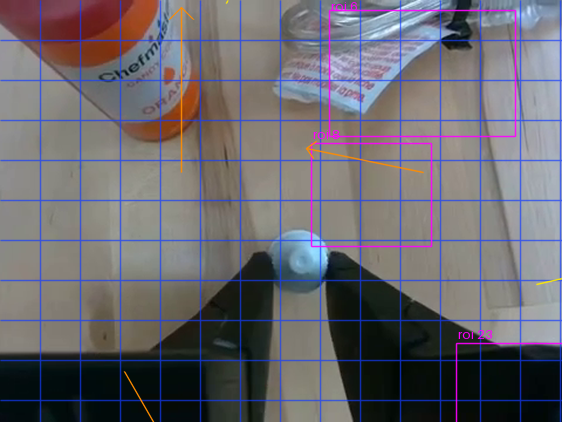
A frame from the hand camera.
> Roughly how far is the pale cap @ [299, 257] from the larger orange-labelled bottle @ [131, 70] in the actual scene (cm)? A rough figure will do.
about 6 centimetres
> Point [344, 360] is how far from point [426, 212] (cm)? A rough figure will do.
about 7 centimetres
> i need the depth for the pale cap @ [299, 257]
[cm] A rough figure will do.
about 10 centimetres
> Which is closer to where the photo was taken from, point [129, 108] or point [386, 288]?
point [386, 288]
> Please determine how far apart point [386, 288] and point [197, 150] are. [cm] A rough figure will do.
about 9 centimetres
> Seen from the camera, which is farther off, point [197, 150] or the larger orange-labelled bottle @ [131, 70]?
point [197, 150]
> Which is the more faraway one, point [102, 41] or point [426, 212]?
point [426, 212]
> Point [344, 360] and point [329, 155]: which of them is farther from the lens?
point [329, 155]
